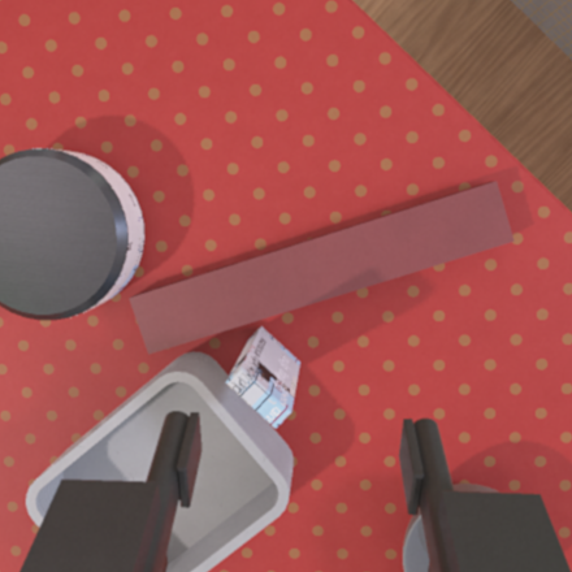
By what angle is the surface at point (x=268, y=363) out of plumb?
0 degrees
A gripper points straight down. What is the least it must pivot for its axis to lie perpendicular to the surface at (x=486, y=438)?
0 degrees
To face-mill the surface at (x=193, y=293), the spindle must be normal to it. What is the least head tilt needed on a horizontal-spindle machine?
90 degrees
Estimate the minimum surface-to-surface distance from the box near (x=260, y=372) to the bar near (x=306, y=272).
0.2 inches
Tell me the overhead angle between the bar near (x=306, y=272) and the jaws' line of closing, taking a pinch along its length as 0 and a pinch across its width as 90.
19 degrees
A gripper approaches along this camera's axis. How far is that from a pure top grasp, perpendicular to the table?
10 degrees
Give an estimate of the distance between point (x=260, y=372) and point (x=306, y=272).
2.6 inches
